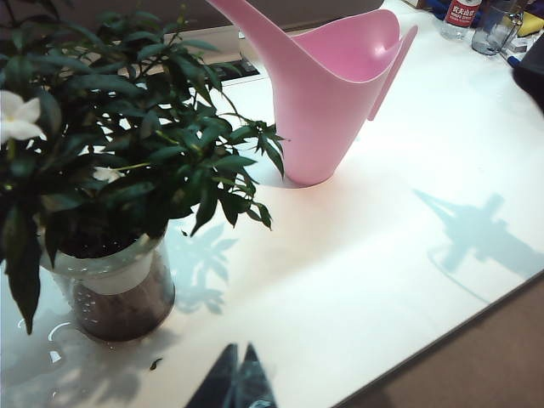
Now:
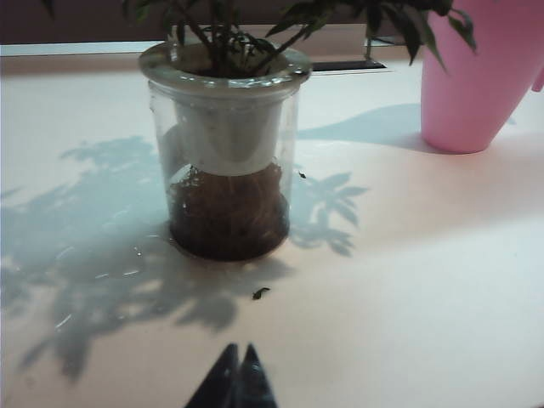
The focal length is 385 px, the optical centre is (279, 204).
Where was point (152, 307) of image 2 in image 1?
[77, 393]
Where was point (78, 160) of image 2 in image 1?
out of view
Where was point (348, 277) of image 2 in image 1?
[219, 334]
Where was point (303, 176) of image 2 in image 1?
[185, 234]
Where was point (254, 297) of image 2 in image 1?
[151, 368]
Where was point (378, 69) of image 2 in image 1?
[252, 76]
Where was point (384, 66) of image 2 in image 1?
[257, 71]
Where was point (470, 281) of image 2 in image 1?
[302, 318]
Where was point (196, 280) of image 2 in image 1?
[106, 361]
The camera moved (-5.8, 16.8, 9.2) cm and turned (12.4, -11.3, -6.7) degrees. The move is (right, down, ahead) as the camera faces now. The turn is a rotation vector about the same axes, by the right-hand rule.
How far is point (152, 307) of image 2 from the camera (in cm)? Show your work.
Match in image 1: (77, 393)
Lens distortion: small
With the camera's turn undone = (77, 393) rotated by (-12.4, 11.3, 6.7) degrees = (121, 463)
Shift in y = 463 − 307 = 156 px
Pixels from centre = 463 − 204 = 259 px
Depth = (focal length × move down − pixels from centre × move ahead) / shift = (385 × 16.8 − 259 × 9.2) / 156 = (6468 − 2382.8) / 156 = 4085.2 / 156 = 26.2 cm
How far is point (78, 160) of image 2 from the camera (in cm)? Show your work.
Match in image 1: out of view, so can't triangulate
Depth by eye ≈ 40.6 cm
